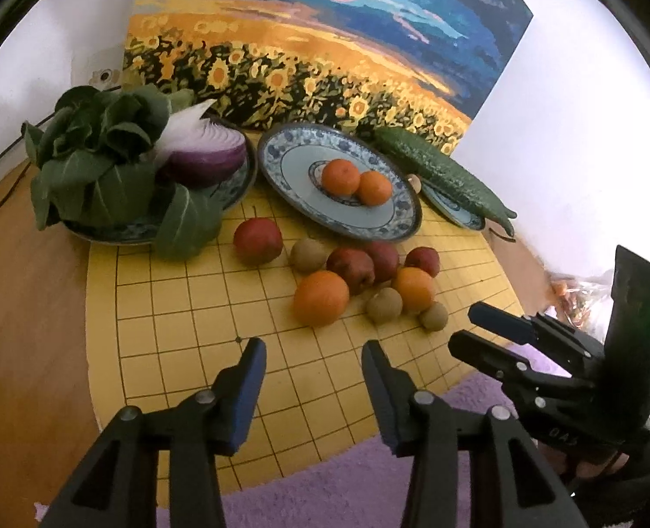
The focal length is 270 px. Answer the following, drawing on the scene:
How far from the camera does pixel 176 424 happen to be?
0.185 ft

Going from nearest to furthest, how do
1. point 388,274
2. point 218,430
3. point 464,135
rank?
point 218,430 < point 388,274 < point 464,135

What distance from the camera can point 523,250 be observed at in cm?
44.4

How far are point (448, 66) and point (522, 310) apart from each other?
0.356 m

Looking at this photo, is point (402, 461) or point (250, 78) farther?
point (250, 78)

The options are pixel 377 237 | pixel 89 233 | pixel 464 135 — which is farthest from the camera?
pixel 464 135

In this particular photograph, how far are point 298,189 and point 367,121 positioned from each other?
0.570 ft

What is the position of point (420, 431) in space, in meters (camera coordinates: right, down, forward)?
(0.028, 0.047, 0.062)

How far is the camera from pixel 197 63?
18.2 centimetres

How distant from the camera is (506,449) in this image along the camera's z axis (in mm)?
46

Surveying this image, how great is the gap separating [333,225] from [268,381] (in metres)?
0.122

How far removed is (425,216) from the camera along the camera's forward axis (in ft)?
0.995

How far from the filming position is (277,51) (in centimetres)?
20.4

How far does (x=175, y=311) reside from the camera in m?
0.133

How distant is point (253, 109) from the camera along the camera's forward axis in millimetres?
250

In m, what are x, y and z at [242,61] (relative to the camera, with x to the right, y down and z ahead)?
(-0.078, -0.205, 0.201)

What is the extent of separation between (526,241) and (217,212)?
24.01 inches

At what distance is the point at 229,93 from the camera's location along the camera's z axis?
0.224 m

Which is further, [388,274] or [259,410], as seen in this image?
[388,274]

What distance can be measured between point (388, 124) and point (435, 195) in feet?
0.387

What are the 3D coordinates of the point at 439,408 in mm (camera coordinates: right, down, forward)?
(35, 43, 67)

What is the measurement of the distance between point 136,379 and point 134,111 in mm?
146
